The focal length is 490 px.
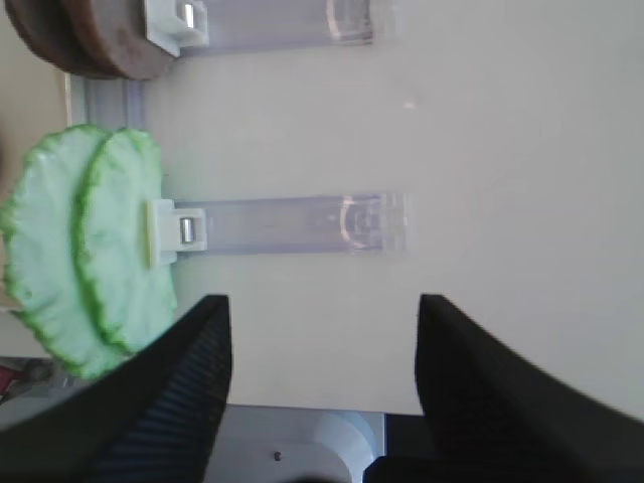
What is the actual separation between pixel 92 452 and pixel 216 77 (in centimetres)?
27.8

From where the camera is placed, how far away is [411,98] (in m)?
0.29

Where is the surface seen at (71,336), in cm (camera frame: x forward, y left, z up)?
(20.5, 10.5, -4.6)

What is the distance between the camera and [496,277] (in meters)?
0.28

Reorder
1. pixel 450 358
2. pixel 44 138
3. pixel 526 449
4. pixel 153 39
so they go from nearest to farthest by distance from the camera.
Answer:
pixel 526 449 < pixel 450 358 < pixel 44 138 < pixel 153 39

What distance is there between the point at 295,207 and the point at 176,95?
10.4 centimetres

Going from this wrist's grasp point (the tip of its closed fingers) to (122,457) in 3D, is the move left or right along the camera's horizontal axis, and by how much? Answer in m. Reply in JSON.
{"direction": "left", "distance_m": 0.024}

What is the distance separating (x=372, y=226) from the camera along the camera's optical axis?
295mm

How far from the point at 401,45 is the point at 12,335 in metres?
0.32

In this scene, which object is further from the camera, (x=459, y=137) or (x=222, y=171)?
(x=222, y=171)

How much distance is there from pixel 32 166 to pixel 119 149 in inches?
1.97

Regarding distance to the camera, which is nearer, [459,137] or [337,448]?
[459,137]

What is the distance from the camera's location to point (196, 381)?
93 millimetres

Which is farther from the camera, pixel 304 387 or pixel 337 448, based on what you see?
pixel 337 448

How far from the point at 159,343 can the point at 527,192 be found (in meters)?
0.24

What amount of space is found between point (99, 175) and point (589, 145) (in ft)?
0.84

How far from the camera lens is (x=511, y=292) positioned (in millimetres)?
285

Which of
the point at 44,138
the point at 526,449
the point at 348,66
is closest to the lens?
the point at 526,449

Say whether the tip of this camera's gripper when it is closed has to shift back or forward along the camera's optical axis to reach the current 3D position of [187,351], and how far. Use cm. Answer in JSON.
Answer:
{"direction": "back", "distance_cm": 3.3}

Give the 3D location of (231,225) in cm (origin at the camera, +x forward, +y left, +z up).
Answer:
(30.8, 5.8, 0.0)

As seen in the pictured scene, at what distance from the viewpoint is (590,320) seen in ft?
0.92

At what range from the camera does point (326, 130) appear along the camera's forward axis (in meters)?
0.30

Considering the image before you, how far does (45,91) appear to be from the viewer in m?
0.32

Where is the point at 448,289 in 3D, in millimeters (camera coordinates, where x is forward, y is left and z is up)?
(290, -73, -37)

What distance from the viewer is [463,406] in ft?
0.29

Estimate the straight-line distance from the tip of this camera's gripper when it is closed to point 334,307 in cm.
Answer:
18.0

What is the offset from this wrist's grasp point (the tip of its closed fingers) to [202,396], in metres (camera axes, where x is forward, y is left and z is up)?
(-0.025, 0.024, -0.009)
